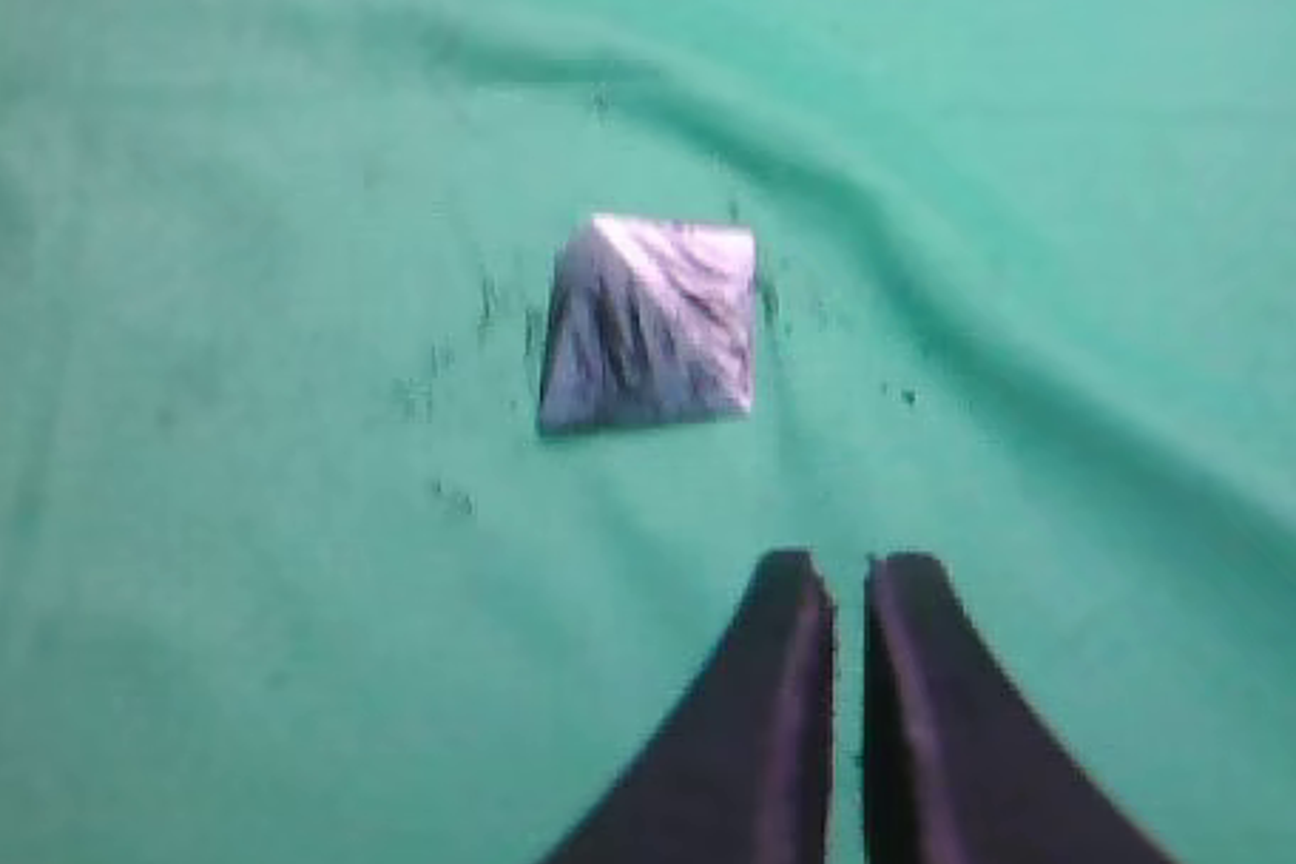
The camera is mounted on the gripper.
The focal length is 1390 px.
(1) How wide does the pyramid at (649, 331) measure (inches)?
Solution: 2.2 inches.
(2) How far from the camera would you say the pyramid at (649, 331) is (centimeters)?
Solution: 37.0 centimeters.
